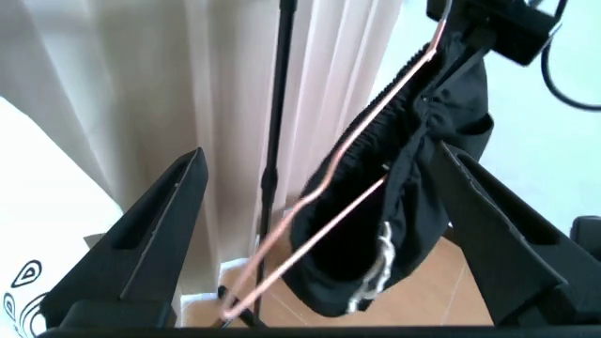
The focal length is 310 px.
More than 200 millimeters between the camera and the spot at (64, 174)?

yes

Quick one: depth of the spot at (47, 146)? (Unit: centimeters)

Close to 38.5 centimeters.

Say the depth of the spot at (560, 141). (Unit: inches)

It's 44.4 inches away.

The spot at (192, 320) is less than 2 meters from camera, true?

yes

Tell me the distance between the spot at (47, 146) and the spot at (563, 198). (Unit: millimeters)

Around 1633 millimeters, point to point.

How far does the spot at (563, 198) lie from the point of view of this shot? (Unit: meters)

Roughly 1.220 meters.

